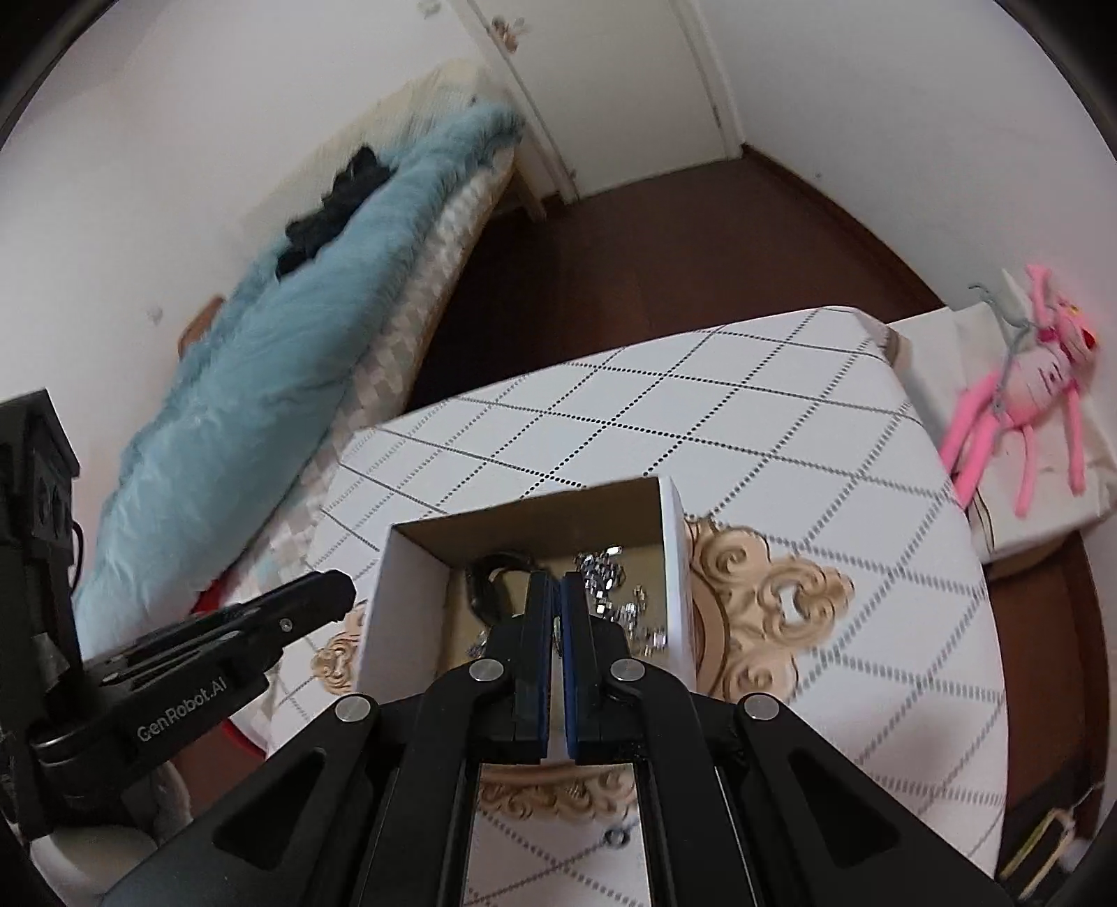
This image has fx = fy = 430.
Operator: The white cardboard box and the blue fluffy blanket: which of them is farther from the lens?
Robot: blue fluffy blanket
